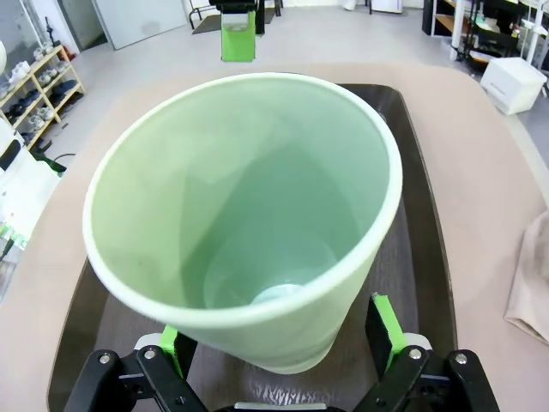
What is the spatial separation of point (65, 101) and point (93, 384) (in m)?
3.23

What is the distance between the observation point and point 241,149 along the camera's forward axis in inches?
4.78

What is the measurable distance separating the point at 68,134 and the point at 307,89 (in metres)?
2.76

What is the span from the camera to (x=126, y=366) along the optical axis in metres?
0.09

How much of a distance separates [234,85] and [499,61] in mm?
2215

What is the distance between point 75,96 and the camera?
8.422ft

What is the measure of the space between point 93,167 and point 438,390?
0.42m

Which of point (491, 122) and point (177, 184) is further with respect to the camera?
point (491, 122)

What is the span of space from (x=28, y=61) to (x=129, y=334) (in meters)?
3.18

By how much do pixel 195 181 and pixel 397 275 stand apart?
0.16 metres

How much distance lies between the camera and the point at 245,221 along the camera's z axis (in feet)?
0.48

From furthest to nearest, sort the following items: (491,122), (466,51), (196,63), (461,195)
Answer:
(196,63)
(466,51)
(491,122)
(461,195)

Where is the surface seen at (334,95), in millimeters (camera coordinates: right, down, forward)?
(18, -38, 96)

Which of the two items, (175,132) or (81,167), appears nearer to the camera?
(175,132)

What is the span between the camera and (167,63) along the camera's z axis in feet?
8.32

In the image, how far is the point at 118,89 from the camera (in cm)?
240.4

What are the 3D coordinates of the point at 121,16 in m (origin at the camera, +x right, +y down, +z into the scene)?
(-1.897, -2.371, 2.889)

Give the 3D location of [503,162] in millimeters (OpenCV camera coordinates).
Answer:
(239, -54, 269)

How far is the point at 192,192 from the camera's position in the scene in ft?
0.40

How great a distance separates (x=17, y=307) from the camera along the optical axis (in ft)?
0.80

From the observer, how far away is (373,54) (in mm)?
2159

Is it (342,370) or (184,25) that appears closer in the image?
(342,370)

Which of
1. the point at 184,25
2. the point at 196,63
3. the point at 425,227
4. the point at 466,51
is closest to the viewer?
the point at 425,227
